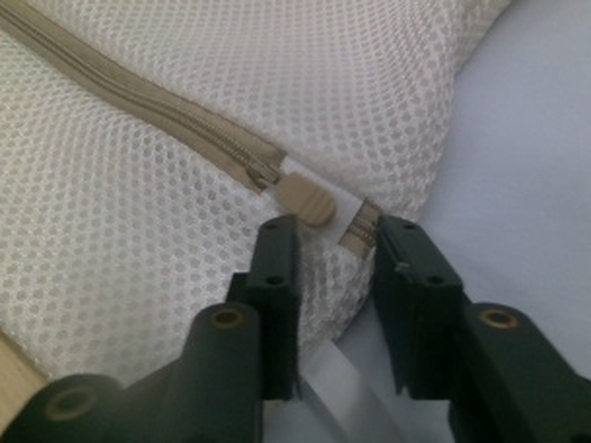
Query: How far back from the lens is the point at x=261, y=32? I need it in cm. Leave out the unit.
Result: 15.9
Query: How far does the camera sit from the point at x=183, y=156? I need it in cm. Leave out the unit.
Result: 11.0
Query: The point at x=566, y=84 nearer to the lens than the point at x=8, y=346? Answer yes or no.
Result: no
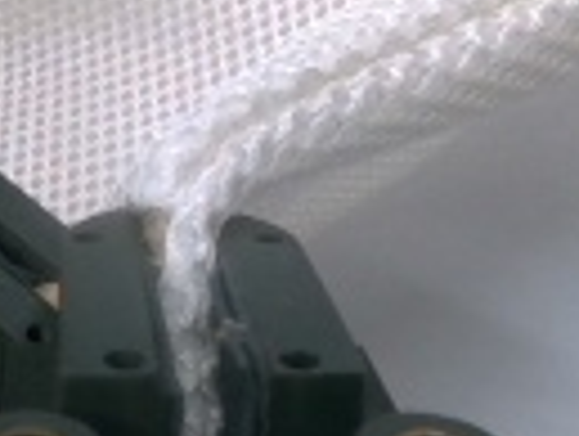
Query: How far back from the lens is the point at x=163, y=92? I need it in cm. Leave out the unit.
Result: 19.3
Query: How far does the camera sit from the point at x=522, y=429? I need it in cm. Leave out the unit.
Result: 18.8
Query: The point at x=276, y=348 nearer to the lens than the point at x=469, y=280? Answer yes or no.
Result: yes
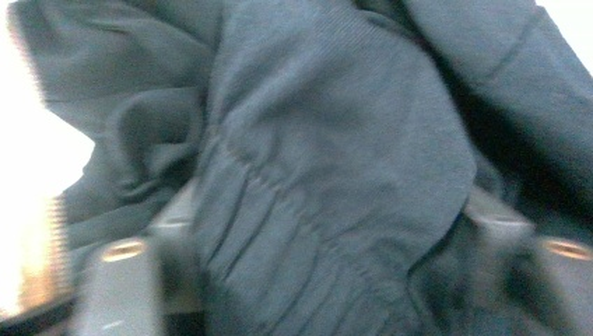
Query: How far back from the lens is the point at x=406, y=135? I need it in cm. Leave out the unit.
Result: 7.9
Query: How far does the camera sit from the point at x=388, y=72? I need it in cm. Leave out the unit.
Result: 8.2
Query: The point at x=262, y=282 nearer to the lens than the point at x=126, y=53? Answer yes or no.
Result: yes
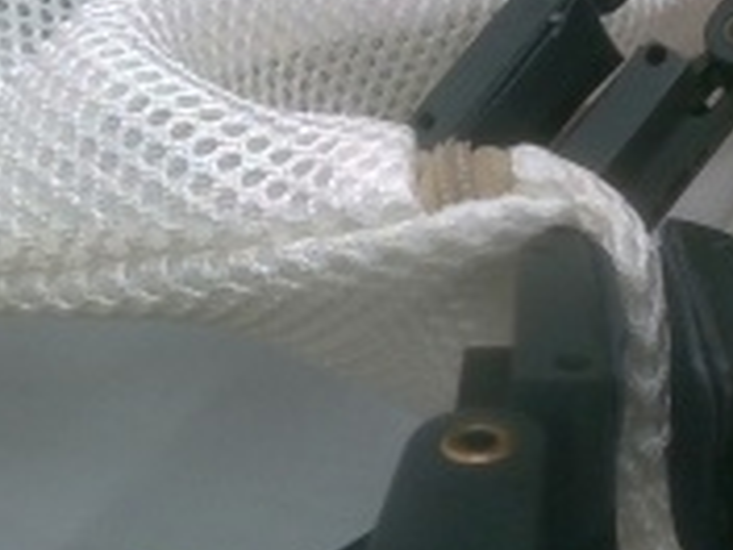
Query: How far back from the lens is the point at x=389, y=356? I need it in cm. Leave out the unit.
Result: 11.9
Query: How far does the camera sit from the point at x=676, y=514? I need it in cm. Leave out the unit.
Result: 8.5
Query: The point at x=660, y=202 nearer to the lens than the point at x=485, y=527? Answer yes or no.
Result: no
